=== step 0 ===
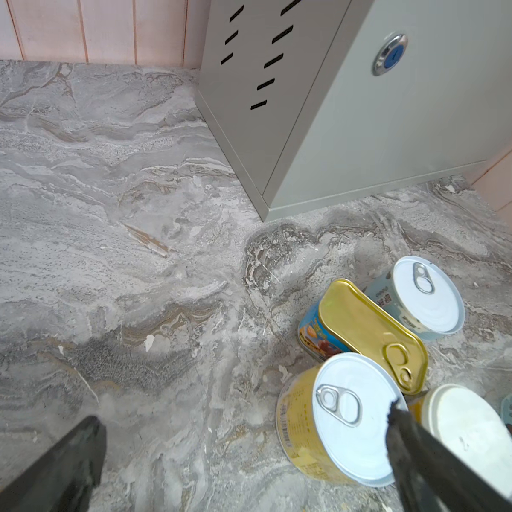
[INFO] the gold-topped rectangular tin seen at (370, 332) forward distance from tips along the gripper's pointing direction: 129 mm
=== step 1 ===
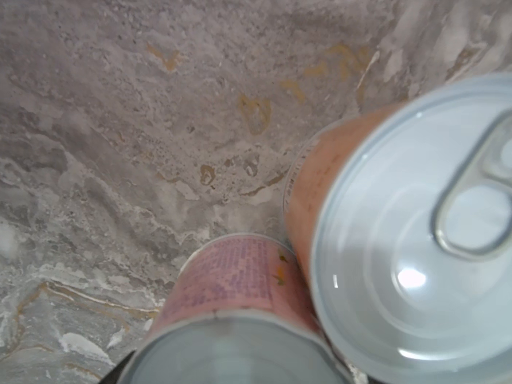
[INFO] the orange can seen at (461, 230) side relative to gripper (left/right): right
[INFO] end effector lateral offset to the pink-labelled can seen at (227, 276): 8 mm left
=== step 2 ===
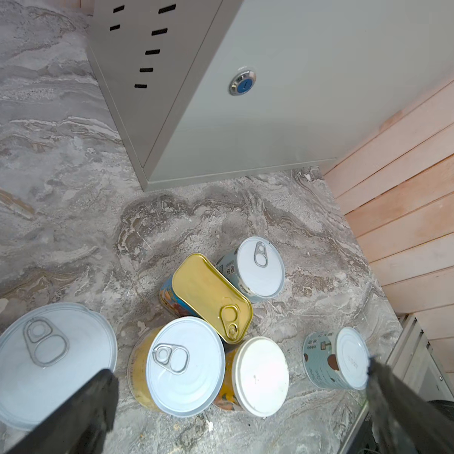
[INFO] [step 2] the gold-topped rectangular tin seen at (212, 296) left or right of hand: left
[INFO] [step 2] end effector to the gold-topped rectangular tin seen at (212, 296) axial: 161 mm
